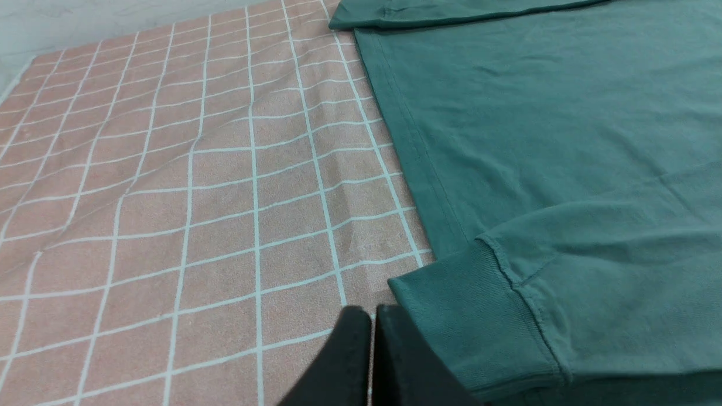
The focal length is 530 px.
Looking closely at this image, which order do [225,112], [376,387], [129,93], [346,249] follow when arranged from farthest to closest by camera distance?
[129,93] > [225,112] > [346,249] > [376,387]

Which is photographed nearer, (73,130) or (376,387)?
(376,387)

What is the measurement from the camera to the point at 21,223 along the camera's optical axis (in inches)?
15.92

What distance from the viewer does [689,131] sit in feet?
1.16

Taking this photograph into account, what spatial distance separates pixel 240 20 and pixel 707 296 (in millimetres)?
589

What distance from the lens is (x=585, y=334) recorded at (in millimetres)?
249

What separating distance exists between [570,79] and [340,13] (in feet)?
0.89

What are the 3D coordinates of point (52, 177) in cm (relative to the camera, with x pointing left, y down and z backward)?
(25.9, -2.1, -44.7)

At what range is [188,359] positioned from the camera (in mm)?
279

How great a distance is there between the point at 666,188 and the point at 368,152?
0.639 feet

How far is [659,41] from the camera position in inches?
17.54

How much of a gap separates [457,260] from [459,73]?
223 millimetres

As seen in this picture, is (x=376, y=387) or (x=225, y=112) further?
(x=225, y=112)

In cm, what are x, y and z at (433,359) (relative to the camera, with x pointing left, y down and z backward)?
(-1.2, 2.7, -9.0)

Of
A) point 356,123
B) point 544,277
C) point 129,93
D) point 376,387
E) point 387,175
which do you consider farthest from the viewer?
point 129,93

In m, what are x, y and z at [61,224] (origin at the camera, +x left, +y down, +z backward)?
(0.223, 0.016, -0.395)

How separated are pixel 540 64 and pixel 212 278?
31.8cm

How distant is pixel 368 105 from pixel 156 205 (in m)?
0.19

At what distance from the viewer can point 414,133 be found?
402 millimetres

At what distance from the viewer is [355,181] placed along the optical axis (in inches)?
14.55

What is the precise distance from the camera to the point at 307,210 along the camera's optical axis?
14.01 inches

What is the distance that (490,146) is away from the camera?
37.4 cm

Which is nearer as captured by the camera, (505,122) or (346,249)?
(346,249)
